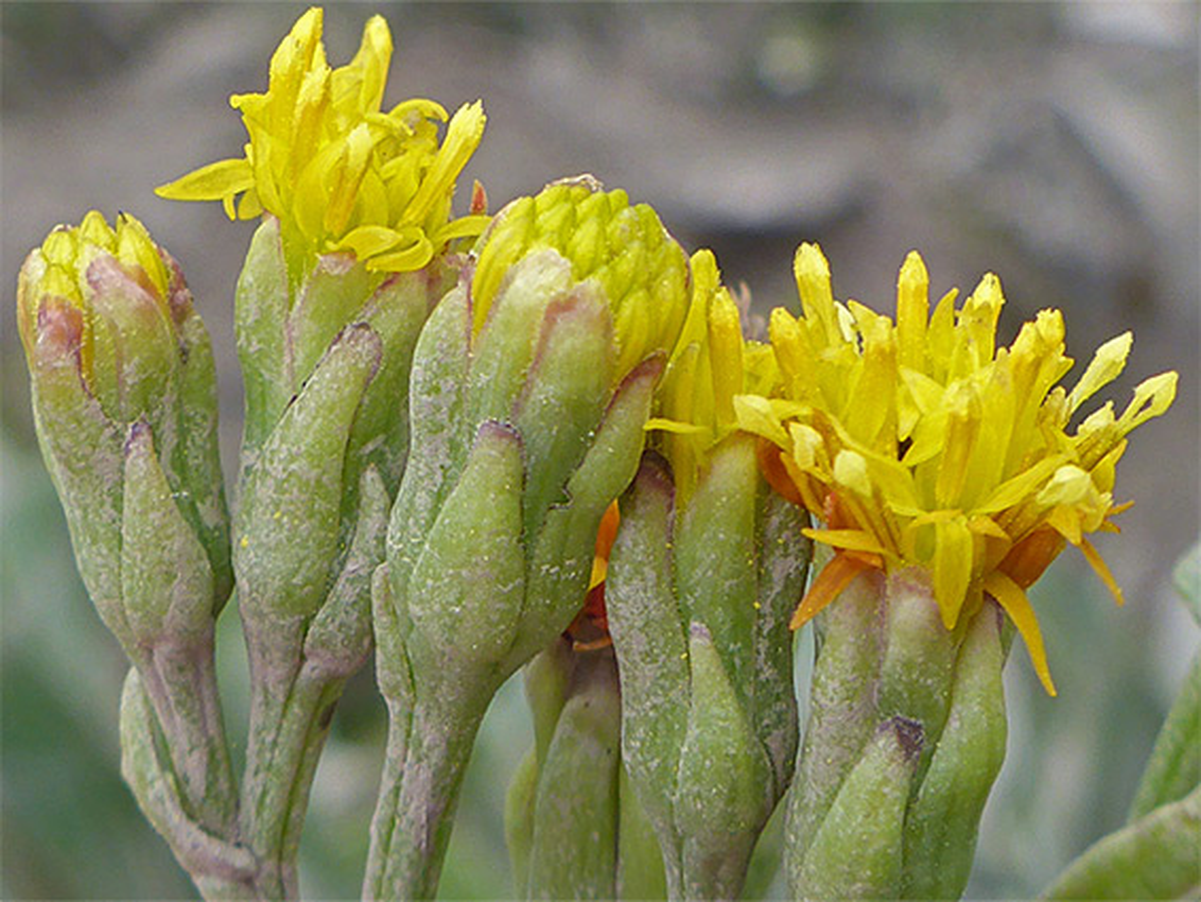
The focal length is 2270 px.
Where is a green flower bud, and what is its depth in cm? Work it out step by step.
Position in the image: (145, 506)
Opposite edges: (94, 213), (209, 888)
Size in pixels = √((209 − 94)² + (888 − 213)²) = 685 px
Real size ≈ 1.6 cm
Distance = focal length × real size ÷ size in pixels = 2270 × 1.6 ÷ 685 = 5.3 cm
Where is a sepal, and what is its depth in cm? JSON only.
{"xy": [302, 489], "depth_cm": 5.1}
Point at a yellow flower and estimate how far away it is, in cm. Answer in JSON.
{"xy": [941, 440], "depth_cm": 4.6}
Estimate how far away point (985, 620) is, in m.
0.047
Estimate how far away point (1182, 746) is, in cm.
5.6
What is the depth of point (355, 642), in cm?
5.2
